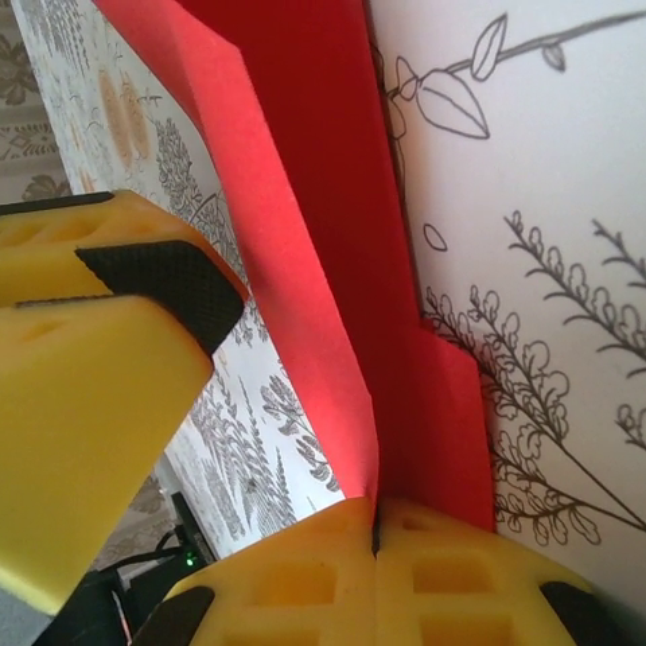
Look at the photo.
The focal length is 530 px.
### Tell me the sideways offset of the red paper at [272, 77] relative to the end effector. [inches]
Left: 0.5 inches

